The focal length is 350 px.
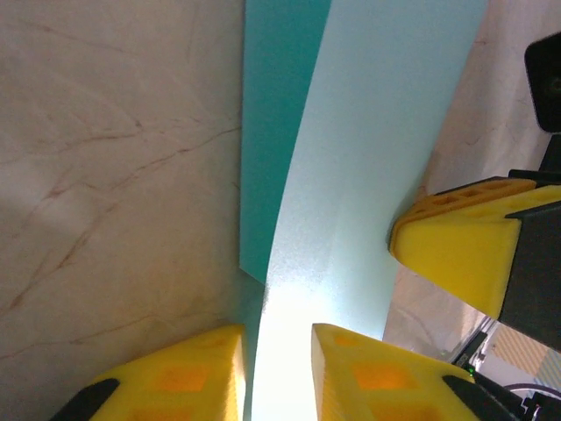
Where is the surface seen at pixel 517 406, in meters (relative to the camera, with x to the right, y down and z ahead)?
(0.256, 0.206, 0.361)

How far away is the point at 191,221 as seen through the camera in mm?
73

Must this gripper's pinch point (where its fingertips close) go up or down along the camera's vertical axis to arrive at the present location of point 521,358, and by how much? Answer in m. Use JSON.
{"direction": "down", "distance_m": 0.234}

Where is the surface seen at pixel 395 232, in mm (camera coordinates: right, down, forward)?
(48, 8, 137)

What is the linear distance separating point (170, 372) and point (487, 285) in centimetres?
10.1

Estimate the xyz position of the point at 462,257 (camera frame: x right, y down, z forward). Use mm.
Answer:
(64, 16, 117)

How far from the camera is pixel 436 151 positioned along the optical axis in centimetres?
15.2

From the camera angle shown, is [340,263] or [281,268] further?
[340,263]

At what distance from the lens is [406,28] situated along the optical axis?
4.06 inches

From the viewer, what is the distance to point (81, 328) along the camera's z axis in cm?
6.3

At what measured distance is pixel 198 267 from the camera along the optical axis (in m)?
0.079

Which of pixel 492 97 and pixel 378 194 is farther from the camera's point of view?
pixel 492 97

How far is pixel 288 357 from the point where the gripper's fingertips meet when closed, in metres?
0.031

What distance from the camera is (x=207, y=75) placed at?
6.4 cm

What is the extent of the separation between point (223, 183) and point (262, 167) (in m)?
0.010

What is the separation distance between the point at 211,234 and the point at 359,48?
6.2 cm

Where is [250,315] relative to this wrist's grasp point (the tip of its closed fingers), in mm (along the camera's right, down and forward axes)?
(-8, -6, 5)

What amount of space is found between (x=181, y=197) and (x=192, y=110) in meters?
0.017

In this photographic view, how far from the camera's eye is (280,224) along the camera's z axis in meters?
0.092

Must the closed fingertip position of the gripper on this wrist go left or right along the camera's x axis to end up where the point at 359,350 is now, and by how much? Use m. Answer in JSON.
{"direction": "right", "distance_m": 0.017}

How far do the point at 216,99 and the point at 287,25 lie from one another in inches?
0.86

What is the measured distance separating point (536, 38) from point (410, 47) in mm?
149

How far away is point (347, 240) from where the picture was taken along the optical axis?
120 millimetres

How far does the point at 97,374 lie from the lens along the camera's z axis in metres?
0.069

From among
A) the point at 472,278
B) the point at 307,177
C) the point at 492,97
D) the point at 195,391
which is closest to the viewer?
the point at 195,391

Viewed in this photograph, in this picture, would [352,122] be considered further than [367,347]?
Yes

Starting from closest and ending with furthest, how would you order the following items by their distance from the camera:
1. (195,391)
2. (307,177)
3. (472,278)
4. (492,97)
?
1. (195,391)
2. (307,177)
3. (472,278)
4. (492,97)
